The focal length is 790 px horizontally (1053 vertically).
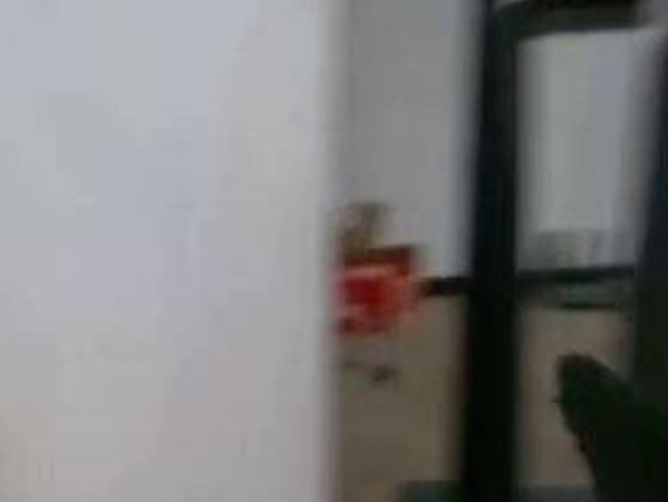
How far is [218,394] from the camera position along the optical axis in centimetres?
56.5

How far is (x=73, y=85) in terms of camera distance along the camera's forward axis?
0.506m

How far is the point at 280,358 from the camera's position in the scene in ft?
1.913

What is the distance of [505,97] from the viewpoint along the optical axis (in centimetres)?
93.1

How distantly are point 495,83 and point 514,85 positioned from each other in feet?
0.066

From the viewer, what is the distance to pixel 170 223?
540 mm

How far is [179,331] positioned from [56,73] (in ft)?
0.516

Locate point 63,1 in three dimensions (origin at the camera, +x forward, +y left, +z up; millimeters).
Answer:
(500, 176, 123)

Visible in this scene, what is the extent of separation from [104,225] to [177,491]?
0.156m

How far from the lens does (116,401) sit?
53.4 cm

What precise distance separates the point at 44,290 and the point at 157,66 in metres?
0.138

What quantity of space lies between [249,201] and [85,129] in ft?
0.401

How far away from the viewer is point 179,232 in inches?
21.41

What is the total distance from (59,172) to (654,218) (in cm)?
36.1

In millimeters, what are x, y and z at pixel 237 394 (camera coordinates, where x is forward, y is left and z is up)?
(571, 72, -79)

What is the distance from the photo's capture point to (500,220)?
915 mm

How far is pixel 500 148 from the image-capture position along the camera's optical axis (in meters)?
0.918

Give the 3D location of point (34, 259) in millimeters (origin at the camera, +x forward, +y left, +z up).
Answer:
(503, 201, -3)
